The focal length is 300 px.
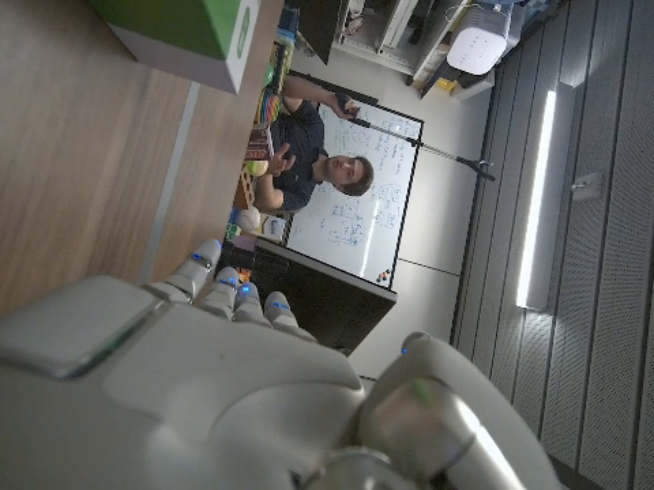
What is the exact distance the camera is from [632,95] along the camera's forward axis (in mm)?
1505

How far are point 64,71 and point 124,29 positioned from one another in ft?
0.117

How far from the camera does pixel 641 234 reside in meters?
1.318

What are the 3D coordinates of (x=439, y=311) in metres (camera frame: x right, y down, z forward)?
(0.903, 0.495, 2.436)

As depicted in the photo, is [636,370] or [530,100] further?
[530,100]

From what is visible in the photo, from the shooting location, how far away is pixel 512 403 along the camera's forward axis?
5.679ft

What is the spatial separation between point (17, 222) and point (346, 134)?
2.181 m

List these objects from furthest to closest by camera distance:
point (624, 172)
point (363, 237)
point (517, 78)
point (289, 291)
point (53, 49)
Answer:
point (517, 78), point (363, 237), point (624, 172), point (289, 291), point (53, 49)

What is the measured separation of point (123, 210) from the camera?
0.192 meters

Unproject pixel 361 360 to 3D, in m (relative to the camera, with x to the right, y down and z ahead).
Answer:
(0.264, 0.818, 2.300)

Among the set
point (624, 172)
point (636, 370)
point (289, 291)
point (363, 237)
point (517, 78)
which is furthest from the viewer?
point (517, 78)

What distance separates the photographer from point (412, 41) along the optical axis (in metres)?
2.401

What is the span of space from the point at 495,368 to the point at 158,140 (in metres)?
2.222

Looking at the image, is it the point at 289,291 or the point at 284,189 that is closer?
the point at 289,291

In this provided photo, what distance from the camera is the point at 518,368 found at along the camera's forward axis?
5.758 feet

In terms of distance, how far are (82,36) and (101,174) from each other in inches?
2.41

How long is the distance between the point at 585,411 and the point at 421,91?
88.65 inches

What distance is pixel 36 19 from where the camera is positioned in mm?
112

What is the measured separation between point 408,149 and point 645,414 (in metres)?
1.763

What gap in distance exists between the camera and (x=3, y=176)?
11.1cm

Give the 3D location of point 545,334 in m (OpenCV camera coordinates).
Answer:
(1.182, 0.448, 1.644)

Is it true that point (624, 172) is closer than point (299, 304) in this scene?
No

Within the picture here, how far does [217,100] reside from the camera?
32.2cm
